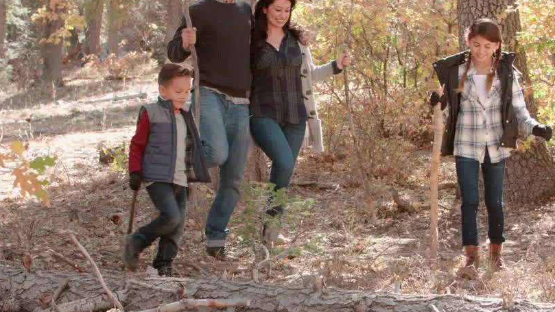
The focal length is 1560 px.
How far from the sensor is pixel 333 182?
1818 centimetres

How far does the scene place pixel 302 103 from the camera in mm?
11356

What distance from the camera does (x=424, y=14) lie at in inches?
719

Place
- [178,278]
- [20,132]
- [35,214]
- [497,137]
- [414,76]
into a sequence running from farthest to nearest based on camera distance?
[20,132] > [414,76] > [35,214] > [497,137] > [178,278]

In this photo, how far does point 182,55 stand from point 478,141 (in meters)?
2.09

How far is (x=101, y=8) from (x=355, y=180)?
4.42 meters

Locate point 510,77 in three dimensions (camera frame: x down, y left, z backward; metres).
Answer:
(-0.52, -1.56, -10.50)

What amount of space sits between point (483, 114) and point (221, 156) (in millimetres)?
1792

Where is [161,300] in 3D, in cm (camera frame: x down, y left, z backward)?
(77, 62, -840)

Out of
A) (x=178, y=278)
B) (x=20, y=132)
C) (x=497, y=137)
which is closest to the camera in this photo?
(x=178, y=278)

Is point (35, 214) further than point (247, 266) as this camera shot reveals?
Yes

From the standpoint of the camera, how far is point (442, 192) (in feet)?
56.7

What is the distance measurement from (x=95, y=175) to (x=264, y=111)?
8.49m

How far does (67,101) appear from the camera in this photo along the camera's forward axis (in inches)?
1572

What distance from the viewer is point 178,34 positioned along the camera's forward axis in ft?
35.1

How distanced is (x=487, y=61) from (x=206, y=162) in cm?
201

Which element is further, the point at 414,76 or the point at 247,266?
the point at 414,76

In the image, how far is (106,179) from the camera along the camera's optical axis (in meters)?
18.3

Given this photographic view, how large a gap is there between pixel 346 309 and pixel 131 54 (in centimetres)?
4088

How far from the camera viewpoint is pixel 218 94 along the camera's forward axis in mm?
10817

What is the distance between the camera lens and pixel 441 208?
52.1 ft

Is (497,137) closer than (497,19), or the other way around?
(497,137)

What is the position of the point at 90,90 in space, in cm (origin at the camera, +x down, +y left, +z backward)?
(-186, 528, -4423)
